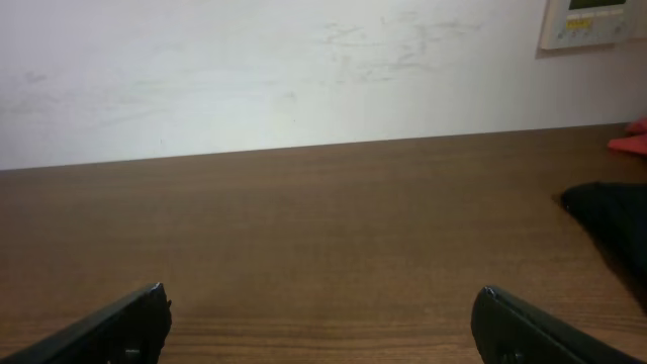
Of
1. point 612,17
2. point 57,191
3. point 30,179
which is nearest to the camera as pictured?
point 612,17

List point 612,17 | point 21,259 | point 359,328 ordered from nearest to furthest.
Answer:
point 359,328 → point 21,259 → point 612,17

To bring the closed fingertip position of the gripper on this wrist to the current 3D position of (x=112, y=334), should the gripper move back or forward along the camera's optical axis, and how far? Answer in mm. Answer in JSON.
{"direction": "back", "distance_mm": 25}

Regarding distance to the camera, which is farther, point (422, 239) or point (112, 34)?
point (112, 34)

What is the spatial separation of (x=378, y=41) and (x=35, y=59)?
596 mm

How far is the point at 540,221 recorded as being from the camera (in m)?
0.376

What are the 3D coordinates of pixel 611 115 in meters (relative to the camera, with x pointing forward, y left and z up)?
(0.590, -0.528, 0.118)

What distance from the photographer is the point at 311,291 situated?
31.9 cm

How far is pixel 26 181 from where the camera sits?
61.7 cm

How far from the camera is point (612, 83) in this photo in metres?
0.563

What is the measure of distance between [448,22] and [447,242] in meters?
0.369

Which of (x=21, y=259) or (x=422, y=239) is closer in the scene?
(x=422, y=239)

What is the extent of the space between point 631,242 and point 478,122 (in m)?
0.340

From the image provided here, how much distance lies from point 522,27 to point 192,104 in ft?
1.894

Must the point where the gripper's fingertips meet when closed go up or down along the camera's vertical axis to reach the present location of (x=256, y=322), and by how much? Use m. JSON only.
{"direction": "down", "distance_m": 0.093}

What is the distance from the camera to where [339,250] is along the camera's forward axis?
367 millimetres

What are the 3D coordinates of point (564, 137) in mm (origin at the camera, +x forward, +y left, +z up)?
(562, -422, 76)

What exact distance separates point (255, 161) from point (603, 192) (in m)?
0.496

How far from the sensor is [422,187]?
1.527ft

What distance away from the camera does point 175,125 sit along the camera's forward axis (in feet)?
2.047

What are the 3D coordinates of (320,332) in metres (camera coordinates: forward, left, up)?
(0.280, 0.000, -0.129)

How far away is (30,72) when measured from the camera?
58.1cm

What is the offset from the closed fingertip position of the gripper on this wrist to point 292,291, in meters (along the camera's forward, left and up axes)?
(0.227, 0.027, -0.074)

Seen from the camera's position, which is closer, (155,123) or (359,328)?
(359,328)

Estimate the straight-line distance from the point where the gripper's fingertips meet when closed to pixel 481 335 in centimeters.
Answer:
4.6

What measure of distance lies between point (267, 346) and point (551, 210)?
1.178 ft

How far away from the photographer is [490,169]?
490 millimetres
